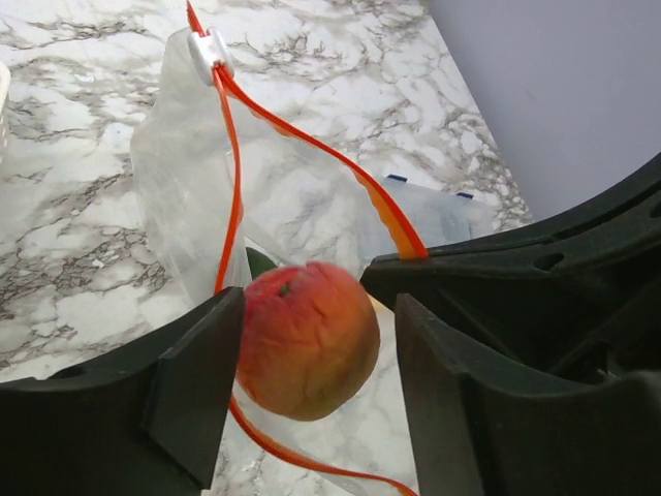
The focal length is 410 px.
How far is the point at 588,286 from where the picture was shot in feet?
0.401

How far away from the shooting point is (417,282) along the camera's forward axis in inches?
6.53

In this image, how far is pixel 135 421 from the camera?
2.62 inches

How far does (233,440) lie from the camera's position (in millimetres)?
343

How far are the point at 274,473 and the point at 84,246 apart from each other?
0.252 metres

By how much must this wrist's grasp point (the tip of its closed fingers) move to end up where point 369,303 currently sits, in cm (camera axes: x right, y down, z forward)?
(2.0, 0.1, 1.0)

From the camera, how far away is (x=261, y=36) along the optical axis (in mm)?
506

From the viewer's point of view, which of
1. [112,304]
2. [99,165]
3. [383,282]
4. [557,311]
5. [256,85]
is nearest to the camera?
[557,311]

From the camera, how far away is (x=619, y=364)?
0.124 metres

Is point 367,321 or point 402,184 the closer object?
point 367,321

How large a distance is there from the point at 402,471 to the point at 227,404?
363 mm

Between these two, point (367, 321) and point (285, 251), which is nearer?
point (367, 321)

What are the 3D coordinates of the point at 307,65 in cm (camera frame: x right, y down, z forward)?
(-3.4, -24.7, 53.1)

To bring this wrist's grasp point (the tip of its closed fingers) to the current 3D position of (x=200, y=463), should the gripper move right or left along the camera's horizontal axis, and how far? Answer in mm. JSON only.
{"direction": "left", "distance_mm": 26}

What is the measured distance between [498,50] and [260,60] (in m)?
0.442

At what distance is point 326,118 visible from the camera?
1.701 feet

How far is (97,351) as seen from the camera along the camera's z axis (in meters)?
0.313

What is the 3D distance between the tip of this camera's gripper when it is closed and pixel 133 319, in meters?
0.245

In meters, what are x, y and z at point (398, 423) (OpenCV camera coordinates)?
(0.070, 0.183, 0.433)

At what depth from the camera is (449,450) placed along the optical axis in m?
0.069

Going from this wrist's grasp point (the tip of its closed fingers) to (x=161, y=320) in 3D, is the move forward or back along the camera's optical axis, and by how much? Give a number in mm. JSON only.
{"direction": "forward", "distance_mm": 194}

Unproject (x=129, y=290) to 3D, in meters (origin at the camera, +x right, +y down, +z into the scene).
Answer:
(-0.171, 0.032, 0.338)

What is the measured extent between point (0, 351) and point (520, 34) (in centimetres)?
79.2

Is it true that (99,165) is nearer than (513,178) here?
Yes

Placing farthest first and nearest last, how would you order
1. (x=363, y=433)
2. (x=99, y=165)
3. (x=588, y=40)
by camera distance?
1. (x=588, y=40)
2. (x=363, y=433)
3. (x=99, y=165)

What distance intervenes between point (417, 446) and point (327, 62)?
552mm

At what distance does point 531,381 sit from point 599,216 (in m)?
0.087
